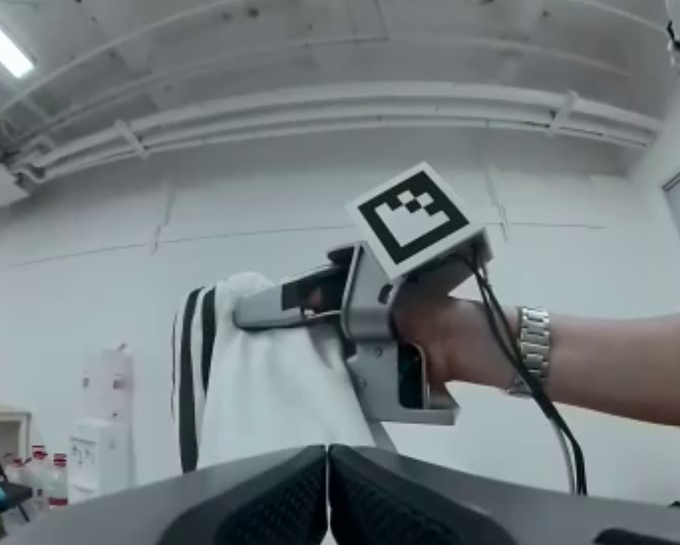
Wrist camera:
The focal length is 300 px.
* **depth reading for the point at x=52, y=237:** 2.20 m
* **range the point at x=90, y=295 to the point at x=273, y=355:** 2.57 m
* **the point at x=416, y=297 z distance from camera:** 0.20 m
* **distance camera to the point at x=72, y=221:** 2.24 m
